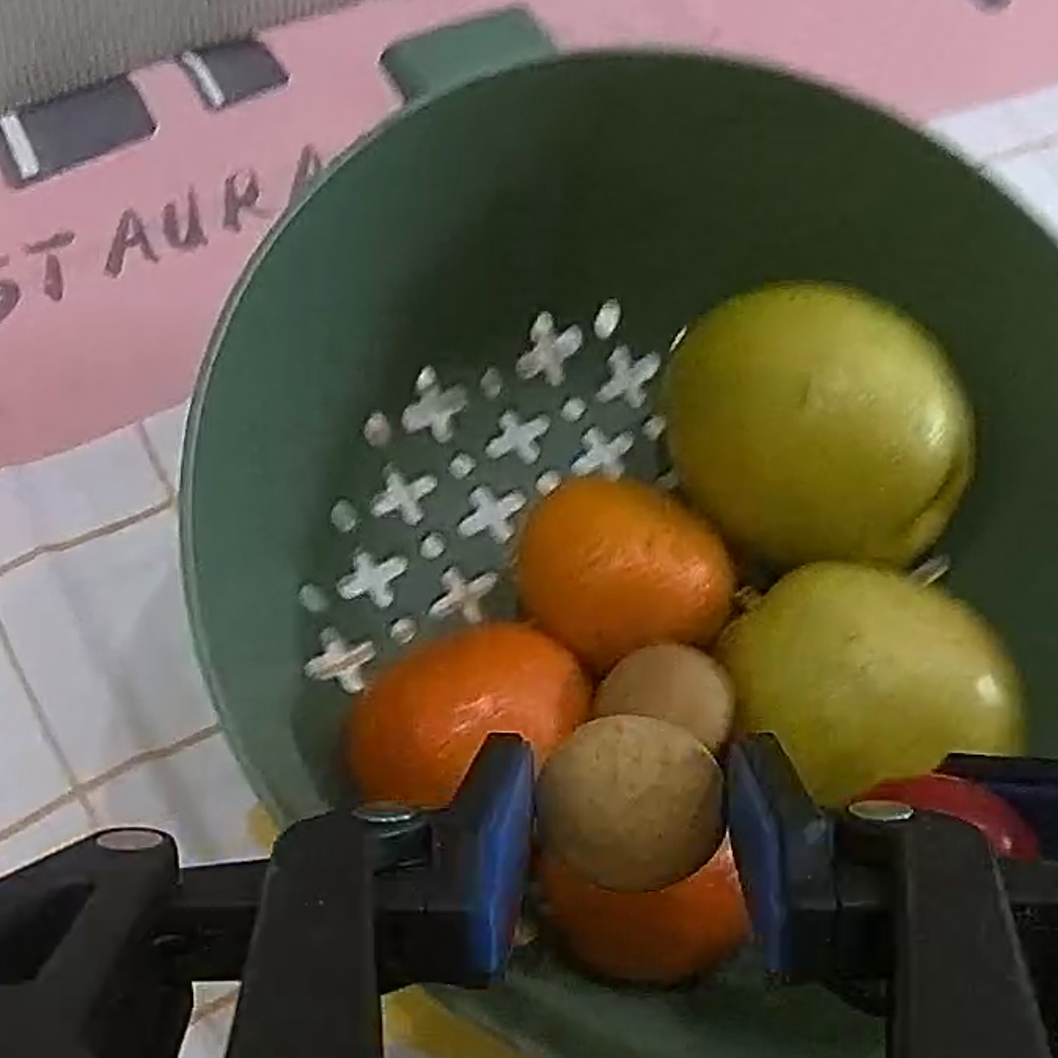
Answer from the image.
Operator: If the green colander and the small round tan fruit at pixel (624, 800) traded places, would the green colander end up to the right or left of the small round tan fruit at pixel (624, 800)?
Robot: Right.
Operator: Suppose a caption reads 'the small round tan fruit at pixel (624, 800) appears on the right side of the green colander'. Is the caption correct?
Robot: Yes.
